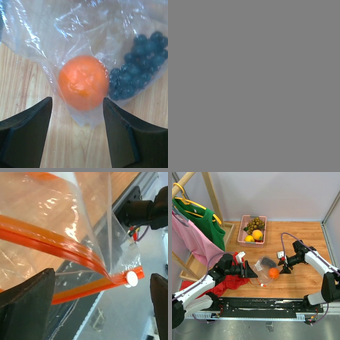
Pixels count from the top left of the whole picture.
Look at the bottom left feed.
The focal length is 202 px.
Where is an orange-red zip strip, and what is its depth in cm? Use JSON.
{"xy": [27, 234], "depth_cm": 9.5}
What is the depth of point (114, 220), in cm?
45.9
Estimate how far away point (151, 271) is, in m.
0.739
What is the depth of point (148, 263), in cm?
69.9
